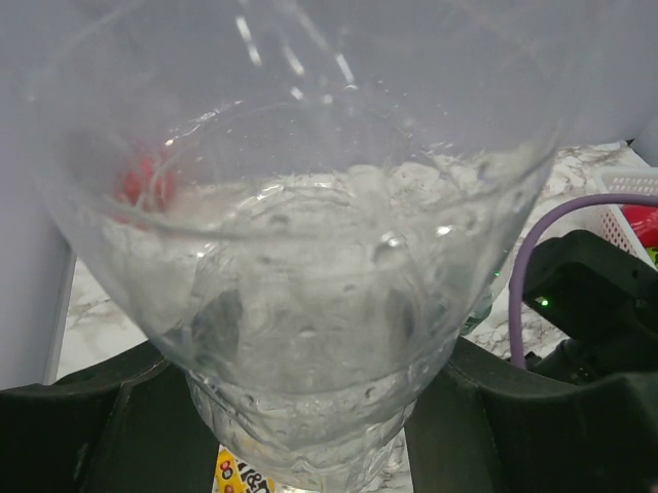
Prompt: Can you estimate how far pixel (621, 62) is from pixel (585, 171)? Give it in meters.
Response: 0.203

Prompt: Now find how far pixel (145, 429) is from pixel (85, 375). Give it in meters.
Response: 0.017

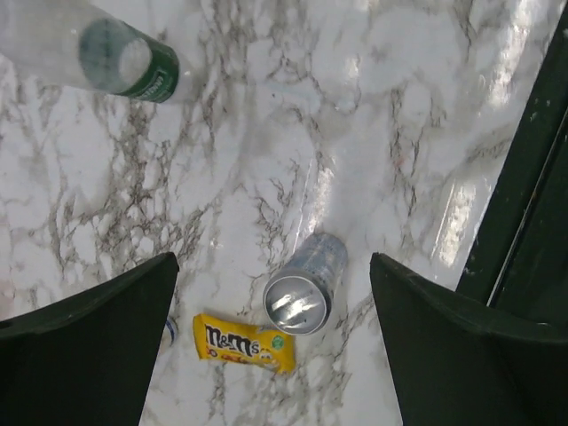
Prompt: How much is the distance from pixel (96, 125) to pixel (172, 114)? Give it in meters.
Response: 0.111

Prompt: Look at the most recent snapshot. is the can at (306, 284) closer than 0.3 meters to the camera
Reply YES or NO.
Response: YES

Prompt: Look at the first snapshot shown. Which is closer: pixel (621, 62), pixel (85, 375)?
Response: pixel (85, 375)

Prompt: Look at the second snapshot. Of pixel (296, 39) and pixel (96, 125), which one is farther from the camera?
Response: pixel (96, 125)

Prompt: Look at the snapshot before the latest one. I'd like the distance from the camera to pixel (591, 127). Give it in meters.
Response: 0.847

